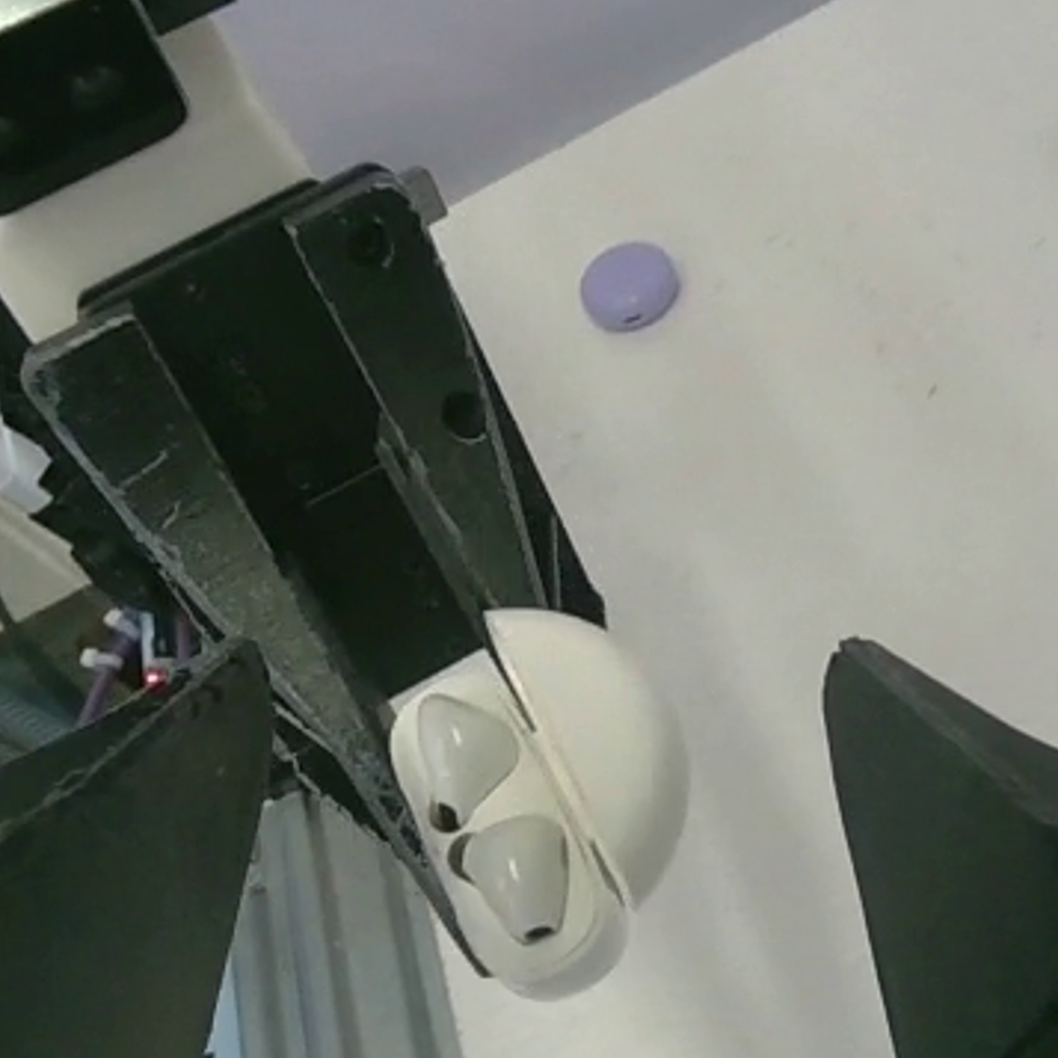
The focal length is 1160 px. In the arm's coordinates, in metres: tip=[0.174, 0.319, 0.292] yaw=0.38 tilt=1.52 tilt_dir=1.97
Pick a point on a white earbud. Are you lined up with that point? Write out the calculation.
White earbud: at (469, 745)
Going straight down, the gripper lands at: (571, 685)
Error right in the image ≈ -0.018 m
Error up in the image ≈ -0.004 m
Image right, in the arm's axes = (cos(yaw), sin(yaw)) = (cos(0.38), sin(0.38)) = (0.929, 0.371)
Image up, in the arm's axes = (-sin(yaw), cos(yaw)) = (-0.371, 0.929)
Move = error right * image right + error up * image up = -0.018 * (0.929, 0.371) + (-0.004) * (-0.371, 0.929) = (-0.015, -0.010) m
New position = tip + move = (0.174, 0.319) + (-0.015, -0.010) = (0.159, 0.309) m
Length of the move = sqrt((-0.015)^2 + (-0.010)^2) = 0.018 m
Lined up (within 0.02 m)? 0.018 < 0.02, so yes
